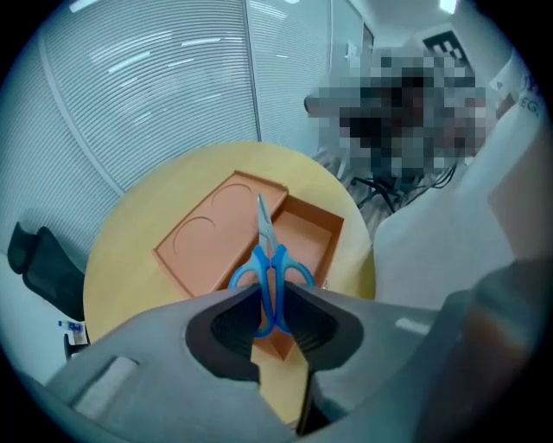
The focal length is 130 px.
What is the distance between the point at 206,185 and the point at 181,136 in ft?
1.852

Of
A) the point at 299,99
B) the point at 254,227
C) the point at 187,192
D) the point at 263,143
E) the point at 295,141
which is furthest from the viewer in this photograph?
the point at 295,141

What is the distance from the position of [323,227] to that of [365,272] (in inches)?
4.97

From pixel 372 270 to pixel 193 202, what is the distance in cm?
49.3

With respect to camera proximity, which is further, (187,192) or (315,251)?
(187,192)

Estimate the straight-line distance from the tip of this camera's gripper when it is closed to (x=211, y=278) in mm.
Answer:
114

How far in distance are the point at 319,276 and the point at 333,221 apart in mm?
108

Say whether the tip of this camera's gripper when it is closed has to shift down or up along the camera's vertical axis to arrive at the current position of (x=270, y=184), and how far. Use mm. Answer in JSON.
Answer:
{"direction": "up", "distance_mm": 125}

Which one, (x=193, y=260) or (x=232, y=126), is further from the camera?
(x=232, y=126)

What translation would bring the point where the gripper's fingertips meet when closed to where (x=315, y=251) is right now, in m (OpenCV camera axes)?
(0.071, 0.009, 0.134)

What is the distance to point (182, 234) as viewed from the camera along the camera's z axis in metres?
0.205

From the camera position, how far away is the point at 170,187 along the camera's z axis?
41.4cm

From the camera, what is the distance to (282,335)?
6.06 inches

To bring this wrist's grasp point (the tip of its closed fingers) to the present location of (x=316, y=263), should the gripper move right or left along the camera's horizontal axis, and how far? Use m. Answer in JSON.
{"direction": "right", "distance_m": 0.069}

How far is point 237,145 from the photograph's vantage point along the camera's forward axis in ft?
1.842

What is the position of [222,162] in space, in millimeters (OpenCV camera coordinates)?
(-211, -230, 477)

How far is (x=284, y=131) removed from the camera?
1.182 m

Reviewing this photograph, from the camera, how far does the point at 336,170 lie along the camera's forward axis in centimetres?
173.0

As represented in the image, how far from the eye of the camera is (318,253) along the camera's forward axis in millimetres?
241

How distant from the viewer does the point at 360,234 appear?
10.52 inches

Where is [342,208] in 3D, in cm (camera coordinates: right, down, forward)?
(17.4, -3.0, 31.4)

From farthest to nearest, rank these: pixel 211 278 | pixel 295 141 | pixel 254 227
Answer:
pixel 295 141
pixel 254 227
pixel 211 278

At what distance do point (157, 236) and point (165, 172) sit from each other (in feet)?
1.276

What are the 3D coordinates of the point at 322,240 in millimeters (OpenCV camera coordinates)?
(97, 42, 256)

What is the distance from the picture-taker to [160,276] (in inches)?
8.88

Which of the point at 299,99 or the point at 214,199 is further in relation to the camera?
the point at 299,99

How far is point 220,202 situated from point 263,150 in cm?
37.2
